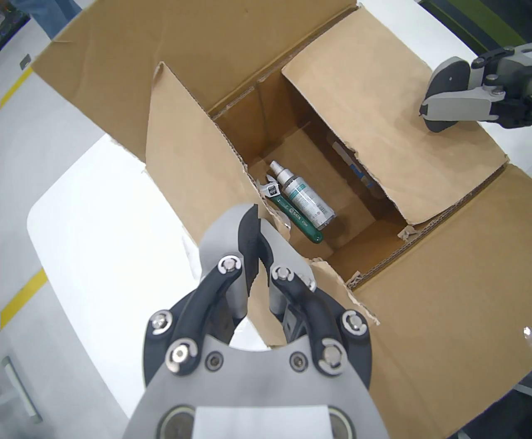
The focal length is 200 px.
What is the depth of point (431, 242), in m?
0.171
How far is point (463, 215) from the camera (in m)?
0.169
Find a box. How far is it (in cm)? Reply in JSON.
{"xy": [281, 73], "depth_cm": 22.4}
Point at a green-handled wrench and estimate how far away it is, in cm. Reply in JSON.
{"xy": [270, 191], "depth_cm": 34.9}
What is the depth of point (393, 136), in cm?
19.8
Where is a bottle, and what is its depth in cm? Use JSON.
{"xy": [300, 194], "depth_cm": 31.9}
